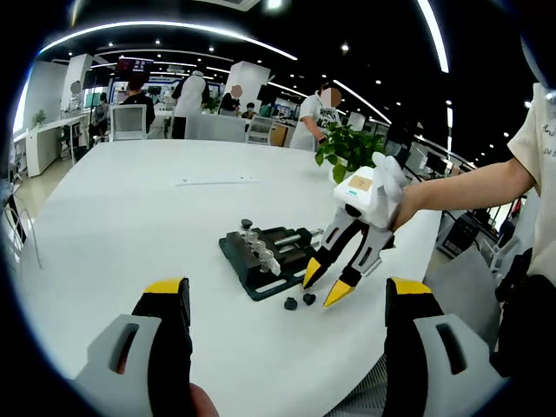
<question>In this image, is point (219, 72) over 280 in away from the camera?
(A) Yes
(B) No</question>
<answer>B</answer>
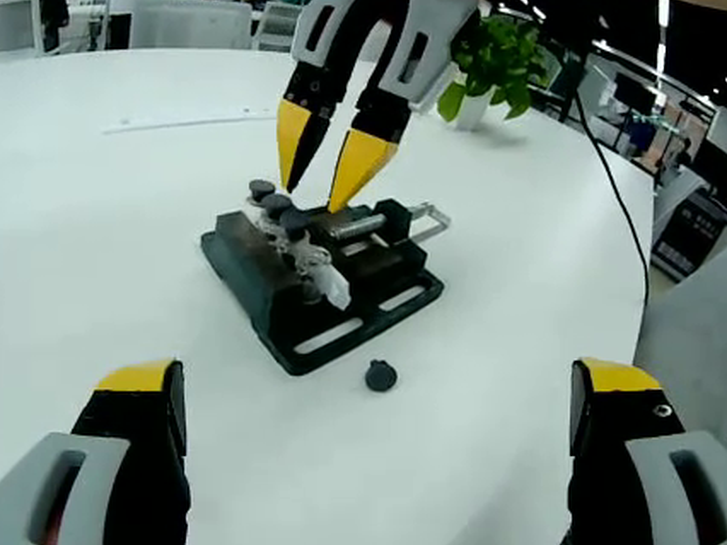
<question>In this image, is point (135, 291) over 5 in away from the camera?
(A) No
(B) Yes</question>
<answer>B</answer>
